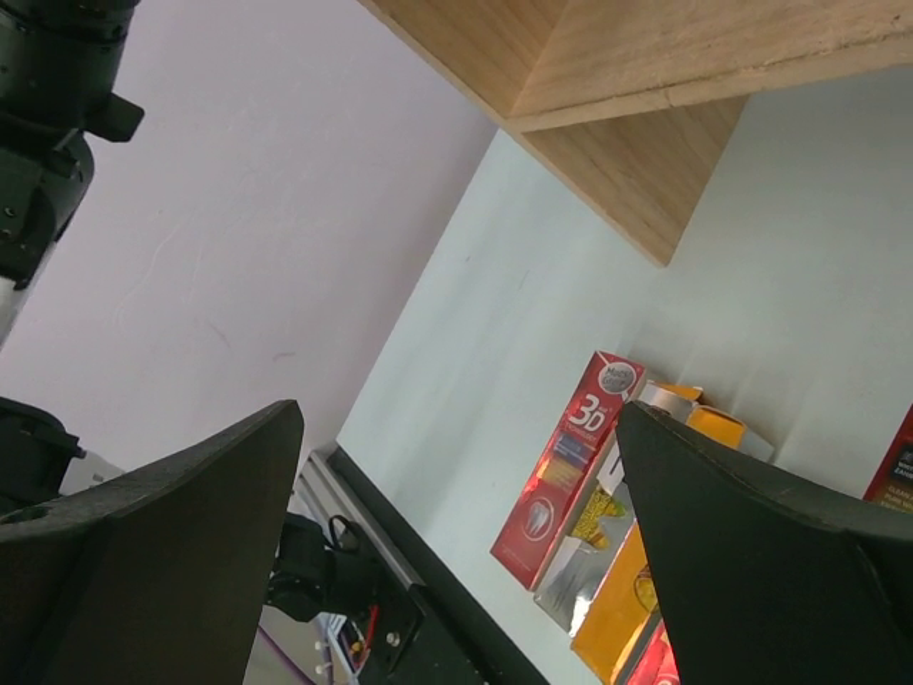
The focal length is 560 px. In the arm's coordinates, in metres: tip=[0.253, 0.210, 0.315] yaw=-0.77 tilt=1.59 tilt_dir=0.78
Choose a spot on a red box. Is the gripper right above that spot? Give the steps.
Red box: at (534, 528)
Going straight down, the gripper lands at: (856, 617)
Offset right in the picture ≈ -0.185 m
Offset up in the picture ≈ 0.096 m
Picture right, in the arm's axes = (cos(yaw), sin(yaw)) = (cos(-0.77), sin(-0.77)) = (0.718, -0.696)
Picture up, in the arm's axes = (-sin(yaw), cos(yaw)) = (0.696, 0.718)
Move = offset right × picture right + offset up × picture up = -0.185 × (0.718, -0.696) + 0.096 × (0.696, 0.718) = (-0.066, 0.198) m
New position = tip + move = (0.253, 0.210) + (-0.066, 0.198) = (0.187, 0.408) m
Length of the move = √((-0.066)² + 0.198²) = 0.209 m
Lined up (within 0.02 m)? 0.209 ≥ 0.02, so no
